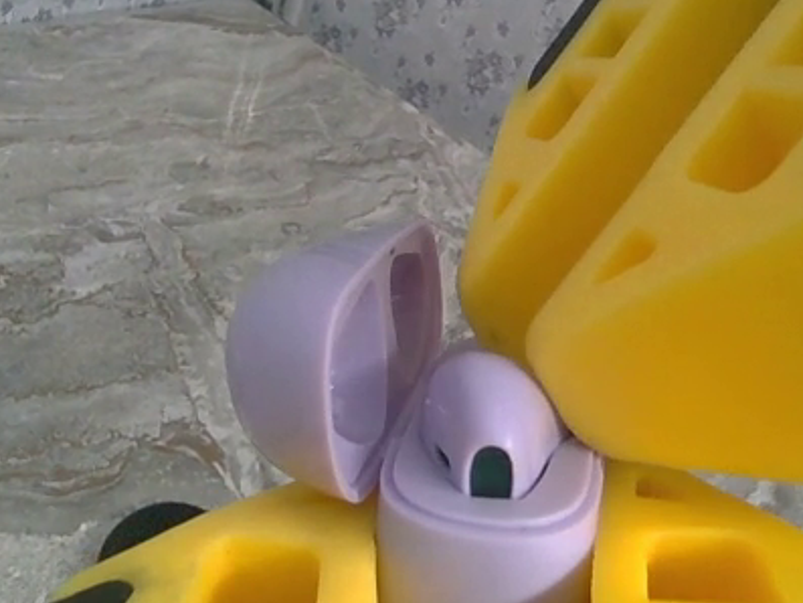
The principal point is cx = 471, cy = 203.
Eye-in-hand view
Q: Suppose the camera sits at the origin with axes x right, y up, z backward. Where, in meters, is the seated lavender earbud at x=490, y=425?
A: (0.002, -0.019, -0.068)
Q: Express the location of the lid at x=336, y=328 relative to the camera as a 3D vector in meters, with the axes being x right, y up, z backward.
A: (-0.012, -0.011, -0.068)
